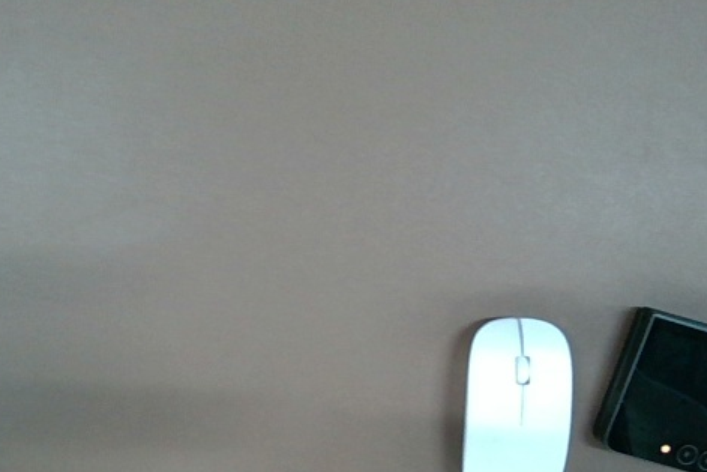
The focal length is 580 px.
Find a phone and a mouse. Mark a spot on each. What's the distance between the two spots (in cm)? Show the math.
Phone: pixel (685, 414), depth ≈ 32.7 cm
Mouse: pixel (517, 414), depth ≈ 31.5 cm
Difference across the image ≈ 10.0 cm
Depth difference = 32.7 - 31.5 = 1.2 cm
Straight-line distance = √(difference across the image² + depth difference²) = √(10.0² + 1.2²) = 10.1 cm
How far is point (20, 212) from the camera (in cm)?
32.1
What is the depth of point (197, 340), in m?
0.33
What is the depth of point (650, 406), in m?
0.33
